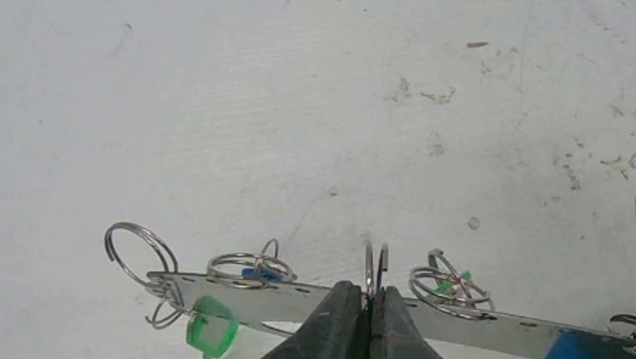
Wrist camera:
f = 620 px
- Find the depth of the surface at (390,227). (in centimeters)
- 32.8 centimeters or so.
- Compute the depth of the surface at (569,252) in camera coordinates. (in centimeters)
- 31.5 centimeters.
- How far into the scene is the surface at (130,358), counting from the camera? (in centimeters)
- Roughly 31.5 centimeters from the viewpoint.
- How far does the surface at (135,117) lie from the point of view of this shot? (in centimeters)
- Close to 36.3 centimeters.
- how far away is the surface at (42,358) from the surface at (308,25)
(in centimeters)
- I get 23.0 centimeters.
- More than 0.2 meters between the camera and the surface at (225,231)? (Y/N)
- Y
